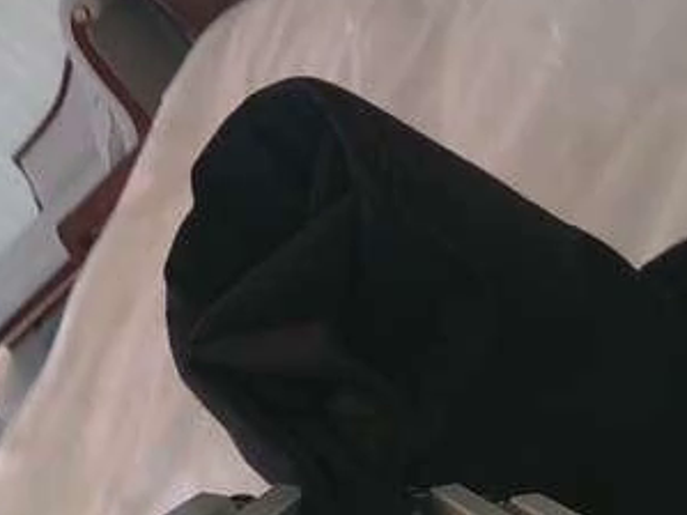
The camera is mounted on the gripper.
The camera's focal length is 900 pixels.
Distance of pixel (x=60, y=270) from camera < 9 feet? no
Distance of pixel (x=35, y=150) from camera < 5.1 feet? no
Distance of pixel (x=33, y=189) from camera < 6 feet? no
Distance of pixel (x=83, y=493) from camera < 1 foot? no
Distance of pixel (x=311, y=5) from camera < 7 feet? yes
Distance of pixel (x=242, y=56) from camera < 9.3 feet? yes
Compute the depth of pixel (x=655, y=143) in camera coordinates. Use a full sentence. From where the picture was taken, pixel (x=655, y=143) is about 1.3 feet away.
